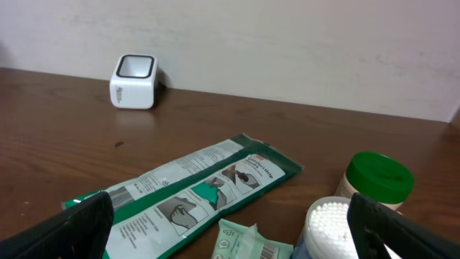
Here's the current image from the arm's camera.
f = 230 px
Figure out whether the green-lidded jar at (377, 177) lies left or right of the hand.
right
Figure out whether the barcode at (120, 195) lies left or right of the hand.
left
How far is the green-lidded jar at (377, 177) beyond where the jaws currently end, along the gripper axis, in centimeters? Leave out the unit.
14.1
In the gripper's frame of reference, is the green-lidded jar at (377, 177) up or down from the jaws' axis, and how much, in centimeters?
8.5 down
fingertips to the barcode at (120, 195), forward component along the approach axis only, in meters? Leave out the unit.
0.153
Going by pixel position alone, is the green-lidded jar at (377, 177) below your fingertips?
no
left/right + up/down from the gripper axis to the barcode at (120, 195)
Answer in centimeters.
13.3 left, then 12.2 down
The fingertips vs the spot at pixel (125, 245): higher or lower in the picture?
higher
